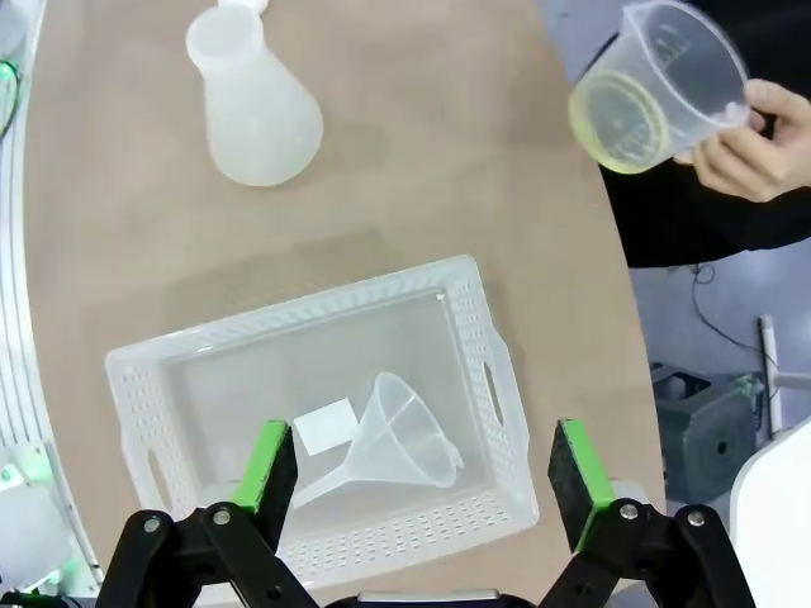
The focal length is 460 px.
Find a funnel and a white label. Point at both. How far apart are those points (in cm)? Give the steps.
Funnel: at (401, 446), depth: about 38.7 cm
White label: at (327, 427), depth: about 38.2 cm
Difference in the image plane: about 6.5 cm
Depth difference = 38.7 - 38.2 = 0.5 cm
Distance = sqrt(difference in the image plane^2 + depth difference^2) = sqrt(6.5^2 + 0.5^2) = 6.5 cm
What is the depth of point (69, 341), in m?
0.359
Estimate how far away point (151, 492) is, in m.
0.295
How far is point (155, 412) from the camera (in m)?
0.341
